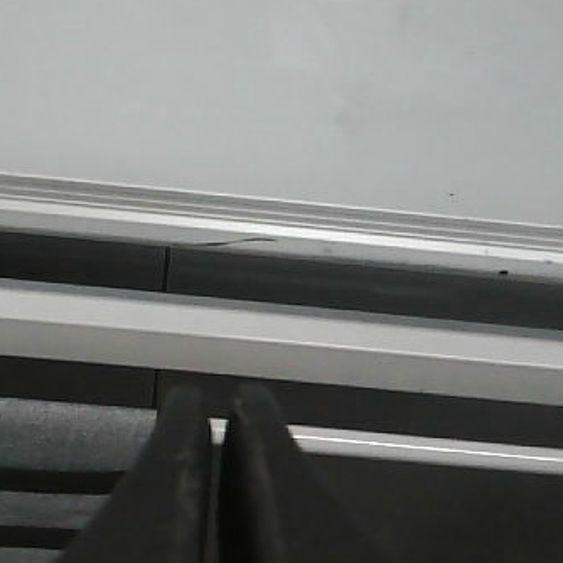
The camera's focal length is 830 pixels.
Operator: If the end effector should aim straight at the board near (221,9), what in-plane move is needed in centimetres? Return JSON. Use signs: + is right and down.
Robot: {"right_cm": 0.2, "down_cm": -4.4}
